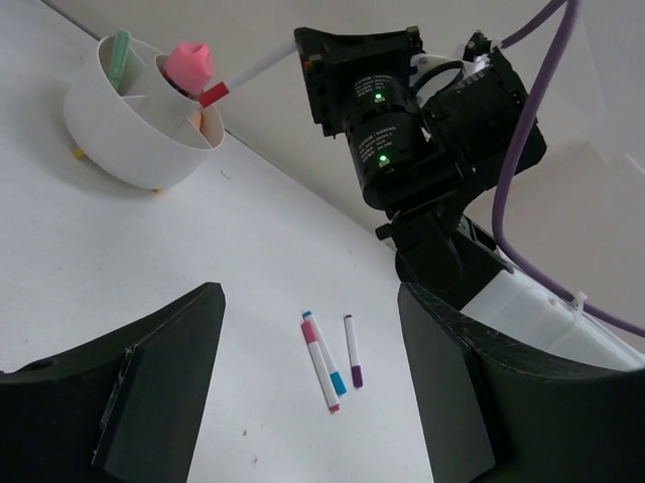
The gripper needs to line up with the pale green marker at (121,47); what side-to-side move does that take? Left 0.196 metres.
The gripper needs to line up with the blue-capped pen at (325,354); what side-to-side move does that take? Right 0.006 metres.
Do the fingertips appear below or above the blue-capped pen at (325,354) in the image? Above.
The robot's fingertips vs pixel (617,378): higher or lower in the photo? Higher.
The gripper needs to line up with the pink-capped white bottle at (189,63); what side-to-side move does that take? Left 0.125 metres.
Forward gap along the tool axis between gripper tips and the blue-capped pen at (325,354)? About 0.143 metres.
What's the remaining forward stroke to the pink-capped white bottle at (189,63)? About 0.297 metres.
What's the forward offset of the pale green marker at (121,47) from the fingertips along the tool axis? About 0.318 metres.
